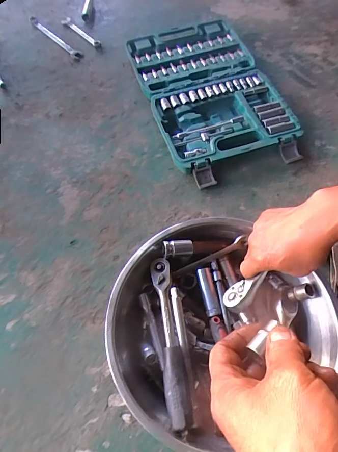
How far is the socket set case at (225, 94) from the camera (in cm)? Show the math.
Edges: (147, 35), (213, 186)
True size parallel to the image plane ≈ 33.2 cm
Apparent size = √((213 − 147)² + (186 − 35)²) = 165 px
Focal length ≈ 320 px
Depth = focal length × true size ÷ apparent size = 320 × 33.2 ÷ 165 = 64.4 cm
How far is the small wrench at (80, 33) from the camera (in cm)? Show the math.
Edges: (62, 19), (101, 48)
True size parallel to the image plane ≈ 11.1 cm
Apparent size = √((101 − 62)² + (48 − 19)²) = 49 px
Depth = focal length × true size ÷ apparent size = 320 × 11.1 ÷ 49 = 72.5 cm
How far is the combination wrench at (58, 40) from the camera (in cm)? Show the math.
Edges: (29, 18), (81, 58)
True size parallel to the image plane ≈ 15.1 cm
Apparent size = √((81 − 29)² + (58 − 18)²) = 66 px
Depth = focal length × true size ÷ apparent size = 320 × 15.1 ÷ 66 = 73.2 cm
